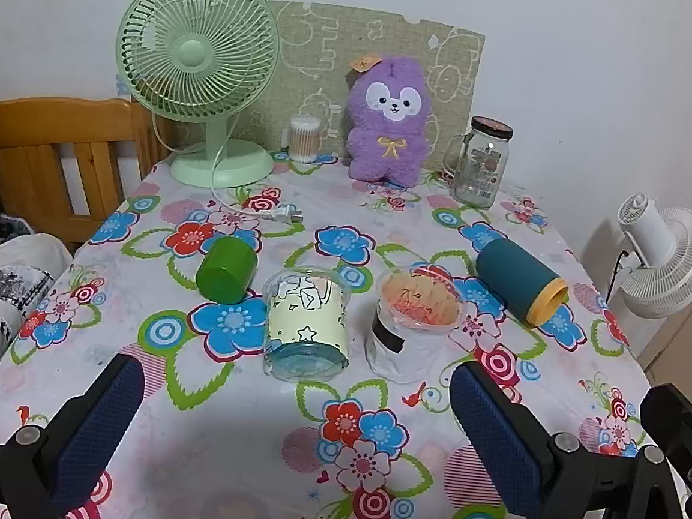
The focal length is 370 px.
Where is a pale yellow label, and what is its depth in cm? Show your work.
Location: (305, 309)
Edge pixels: (270, 303), (344, 318)
Span in the image = sqrt((344 - 270)^2 + (318 - 303)^2) = 76 px
Real span ≈ 6.0 cm
Depth = focal length * real span / span in the image = 370 * 6.0 / 76 = 29.2 cm
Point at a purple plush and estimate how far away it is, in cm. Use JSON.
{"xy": [388, 103], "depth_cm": 54.7}
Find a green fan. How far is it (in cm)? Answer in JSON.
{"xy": [198, 35], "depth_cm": 38.7}
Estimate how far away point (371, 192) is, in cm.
57.6
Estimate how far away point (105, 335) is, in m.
0.316
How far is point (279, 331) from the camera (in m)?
0.271
